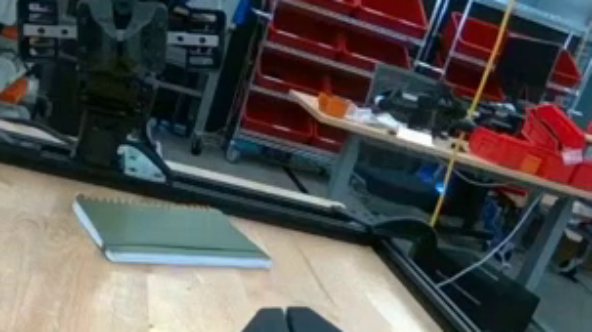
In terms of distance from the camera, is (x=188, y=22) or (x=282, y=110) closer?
(x=188, y=22)

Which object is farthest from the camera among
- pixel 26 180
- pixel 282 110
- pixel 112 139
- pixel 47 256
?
pixel 282 110

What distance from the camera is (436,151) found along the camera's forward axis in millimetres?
2658

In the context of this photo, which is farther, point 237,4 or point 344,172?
point 237,4

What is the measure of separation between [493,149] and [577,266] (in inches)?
79.76

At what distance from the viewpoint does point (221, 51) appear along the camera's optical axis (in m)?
0.588

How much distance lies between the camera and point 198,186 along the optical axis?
30.24 inches

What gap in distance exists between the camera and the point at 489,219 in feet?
14.115

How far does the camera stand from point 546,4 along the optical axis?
5572 mm

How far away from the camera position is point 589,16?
18.347 feet

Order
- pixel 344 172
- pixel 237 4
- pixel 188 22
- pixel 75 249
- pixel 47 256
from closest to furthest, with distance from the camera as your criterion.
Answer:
pixel 47 256, pixel 75 249, pixel 188 22, pixel 344 172, pixel 237 4

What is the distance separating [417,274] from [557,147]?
2.359m

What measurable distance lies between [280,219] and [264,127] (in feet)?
12.415

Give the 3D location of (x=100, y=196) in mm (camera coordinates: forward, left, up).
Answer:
(671, 214, -33)

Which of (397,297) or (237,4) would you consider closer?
(397,297)

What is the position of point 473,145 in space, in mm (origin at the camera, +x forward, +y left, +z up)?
(2851, -751, 80)

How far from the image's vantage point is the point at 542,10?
5530mm

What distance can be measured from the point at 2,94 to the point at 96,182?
2.225 m

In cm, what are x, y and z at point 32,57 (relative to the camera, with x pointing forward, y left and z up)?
(55.0, 23.6, 9.7)

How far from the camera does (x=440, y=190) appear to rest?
11.513ft

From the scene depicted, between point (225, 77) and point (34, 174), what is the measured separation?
3875mm

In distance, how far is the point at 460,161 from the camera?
2.691m

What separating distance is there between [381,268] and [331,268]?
3.23 inches
